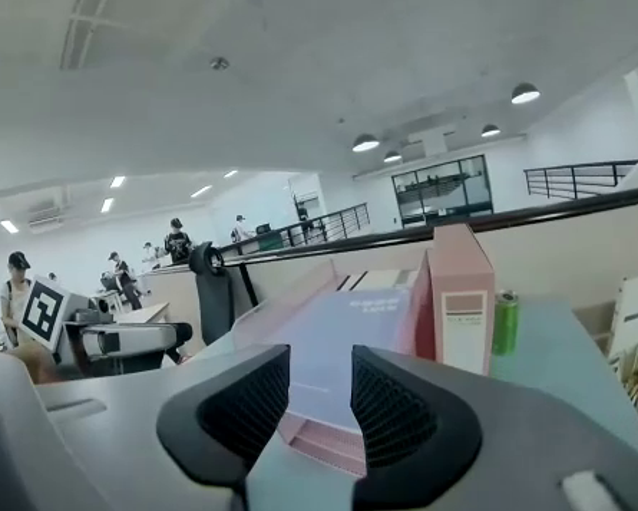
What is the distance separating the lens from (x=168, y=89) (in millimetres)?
1923

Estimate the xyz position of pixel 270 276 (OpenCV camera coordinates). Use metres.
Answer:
(-0.238, 0.103, 1.041)

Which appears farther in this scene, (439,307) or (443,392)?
(439,307)

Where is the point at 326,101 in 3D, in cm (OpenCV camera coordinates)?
(13.7, -296.7, 358.3)

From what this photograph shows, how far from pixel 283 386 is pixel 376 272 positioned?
0.423 m

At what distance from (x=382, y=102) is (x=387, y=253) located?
467.2cm

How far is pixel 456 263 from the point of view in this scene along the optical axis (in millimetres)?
202

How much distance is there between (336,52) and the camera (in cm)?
241.0

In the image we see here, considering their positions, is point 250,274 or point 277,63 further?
point 277,63

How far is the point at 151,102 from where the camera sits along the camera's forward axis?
183.0 cm

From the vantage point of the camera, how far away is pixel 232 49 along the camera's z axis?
1952 mm

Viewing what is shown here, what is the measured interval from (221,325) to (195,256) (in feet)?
1.268

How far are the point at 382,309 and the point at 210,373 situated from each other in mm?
313

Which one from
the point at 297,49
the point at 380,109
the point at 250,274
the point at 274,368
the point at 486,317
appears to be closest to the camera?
the point at 274,368

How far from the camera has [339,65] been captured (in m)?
2.696

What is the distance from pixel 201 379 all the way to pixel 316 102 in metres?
4.588

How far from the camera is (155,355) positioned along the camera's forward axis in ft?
0.609

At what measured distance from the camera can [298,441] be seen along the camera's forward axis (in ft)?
1.160

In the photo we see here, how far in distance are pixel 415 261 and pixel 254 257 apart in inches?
31.91

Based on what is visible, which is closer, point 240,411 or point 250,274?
point 240,411

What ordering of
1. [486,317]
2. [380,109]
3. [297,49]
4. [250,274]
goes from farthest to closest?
1. [380,109]
2. [297,49]
3. [250,274]
4. [486,317]

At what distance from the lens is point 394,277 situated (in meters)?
0.432

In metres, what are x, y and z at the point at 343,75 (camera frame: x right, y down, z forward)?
(0.411, -3.019, 2.937)
